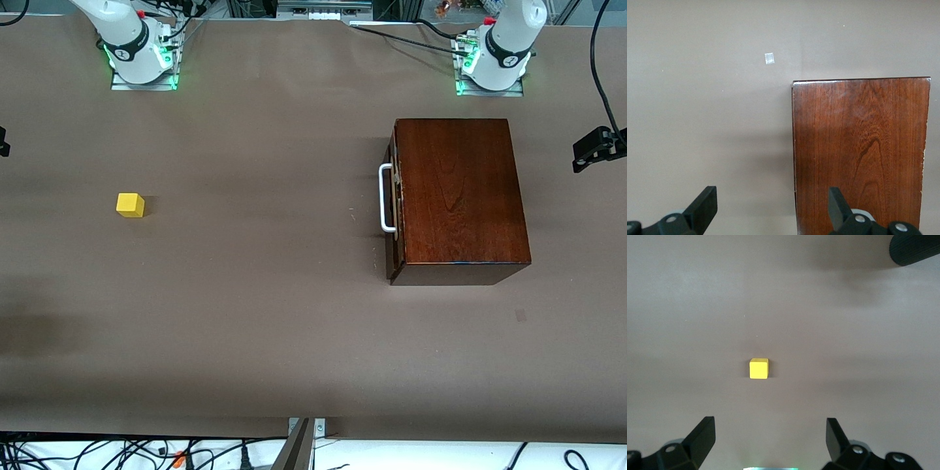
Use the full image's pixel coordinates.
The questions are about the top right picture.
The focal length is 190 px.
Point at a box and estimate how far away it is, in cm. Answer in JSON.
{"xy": [859, 152], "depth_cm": 36.8}
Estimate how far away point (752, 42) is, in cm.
53.8
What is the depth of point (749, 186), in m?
0.601
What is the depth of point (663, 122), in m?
0.572
